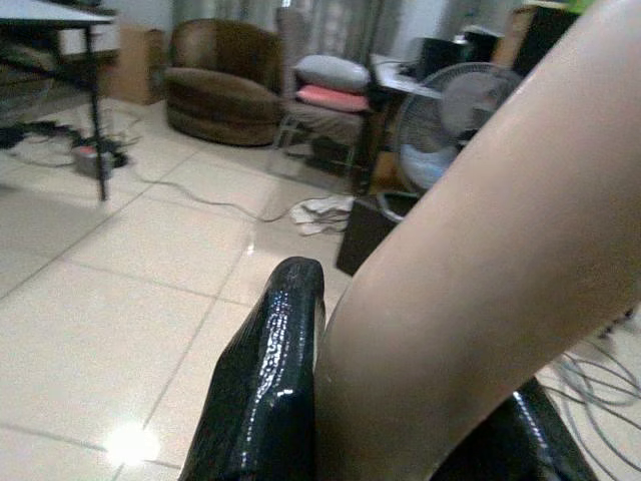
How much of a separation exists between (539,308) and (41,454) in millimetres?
994

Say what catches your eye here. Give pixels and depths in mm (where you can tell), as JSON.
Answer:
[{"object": "fan", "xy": [446, 110], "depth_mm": 1124}, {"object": "brown armchair", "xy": [216, 80]}]

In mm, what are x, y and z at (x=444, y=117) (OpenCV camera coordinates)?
(343, -323, 1130)

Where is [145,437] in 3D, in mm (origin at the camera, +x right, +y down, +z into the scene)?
(-359, 417, 833)

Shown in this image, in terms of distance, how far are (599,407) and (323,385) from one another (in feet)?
4.543

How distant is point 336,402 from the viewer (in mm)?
60

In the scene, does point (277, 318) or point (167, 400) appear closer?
point (277, 318)

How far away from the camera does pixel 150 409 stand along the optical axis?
0.880 m

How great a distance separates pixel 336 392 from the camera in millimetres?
60

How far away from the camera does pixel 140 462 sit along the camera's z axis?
0.796m

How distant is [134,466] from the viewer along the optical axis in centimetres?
78.7

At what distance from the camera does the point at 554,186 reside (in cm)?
5.7

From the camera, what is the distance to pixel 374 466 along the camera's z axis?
0.199 feet

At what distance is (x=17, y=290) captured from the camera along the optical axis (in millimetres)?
1065

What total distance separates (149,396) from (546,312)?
1000 millimetres

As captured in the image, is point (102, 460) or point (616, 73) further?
point (102, 460)

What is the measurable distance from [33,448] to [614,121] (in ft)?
3.367
